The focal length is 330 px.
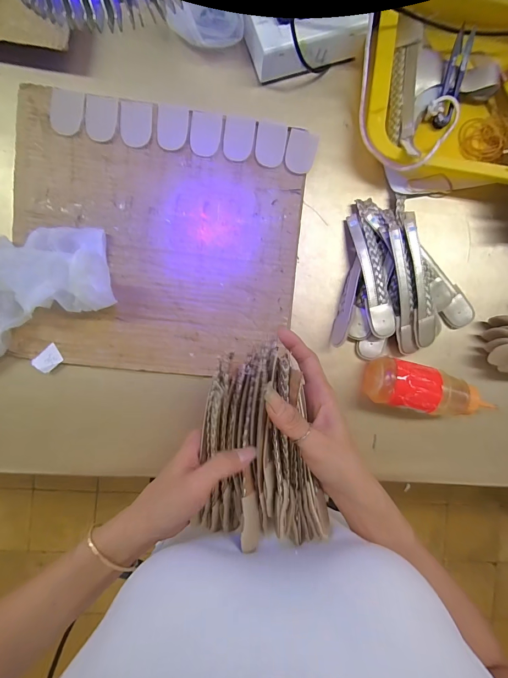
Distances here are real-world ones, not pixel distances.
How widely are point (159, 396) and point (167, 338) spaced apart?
6.5 cm

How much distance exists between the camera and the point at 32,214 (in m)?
0.347

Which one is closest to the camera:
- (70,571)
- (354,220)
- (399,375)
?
(70,571)

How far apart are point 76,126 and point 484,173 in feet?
1.455

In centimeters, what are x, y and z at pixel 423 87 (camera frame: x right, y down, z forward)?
(19.2, -28.5, 37.3)

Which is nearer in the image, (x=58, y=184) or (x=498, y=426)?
(x=58, y=184)

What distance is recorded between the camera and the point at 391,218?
0.360 m

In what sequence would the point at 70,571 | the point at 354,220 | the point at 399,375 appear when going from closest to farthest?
the point at 70,571
the point at 399,375
the point at 354,220

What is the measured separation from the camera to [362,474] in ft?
0.894

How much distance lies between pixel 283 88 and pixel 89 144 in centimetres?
22.3

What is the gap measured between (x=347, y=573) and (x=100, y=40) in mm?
535

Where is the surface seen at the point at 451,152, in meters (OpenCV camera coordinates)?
(0.229, -0.216, 0.383)

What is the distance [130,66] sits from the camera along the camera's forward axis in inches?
14.04

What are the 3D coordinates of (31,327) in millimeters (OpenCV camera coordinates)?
(-236, -12, 349)

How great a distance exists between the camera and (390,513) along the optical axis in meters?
0.277

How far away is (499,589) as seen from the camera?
1.168m

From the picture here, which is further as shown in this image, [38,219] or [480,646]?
[38,219]

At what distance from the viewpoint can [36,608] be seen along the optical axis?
25.8 centimetres

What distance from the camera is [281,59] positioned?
0.345m

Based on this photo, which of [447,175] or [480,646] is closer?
[480,646]

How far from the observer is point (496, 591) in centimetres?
116.6

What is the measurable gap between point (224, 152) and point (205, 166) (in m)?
0.025

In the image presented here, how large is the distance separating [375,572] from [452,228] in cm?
36.7
